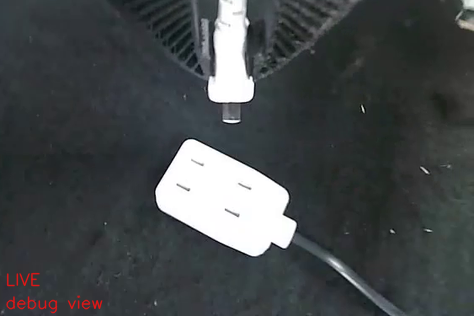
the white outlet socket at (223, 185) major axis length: 0.057 m
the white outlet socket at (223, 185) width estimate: 0.032 m
